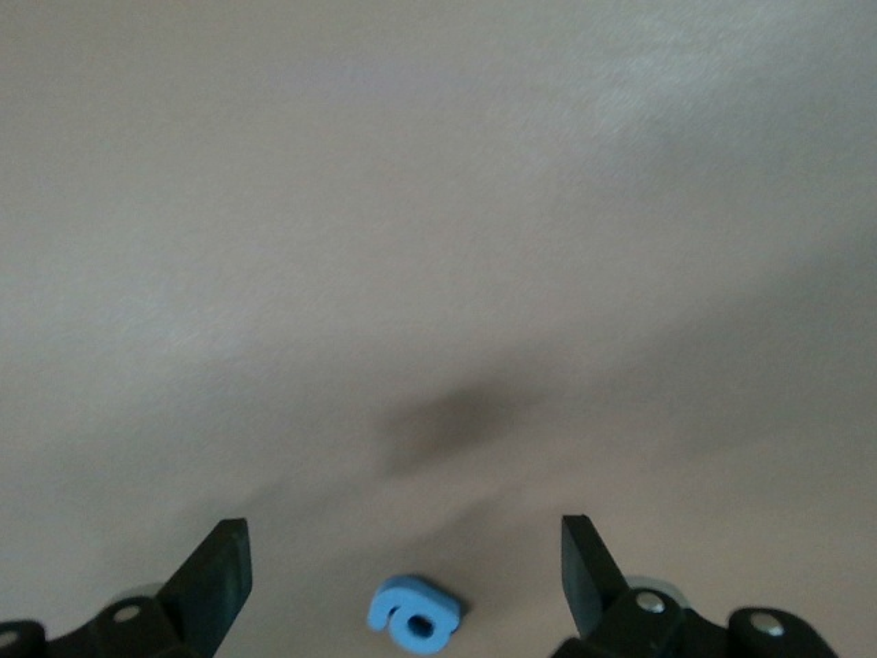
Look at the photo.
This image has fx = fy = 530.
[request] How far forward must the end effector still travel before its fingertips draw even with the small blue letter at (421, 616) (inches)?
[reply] 1.6
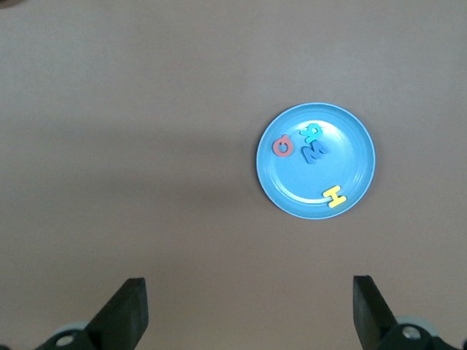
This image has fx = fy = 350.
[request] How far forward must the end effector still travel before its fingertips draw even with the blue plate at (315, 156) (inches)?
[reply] 17.2
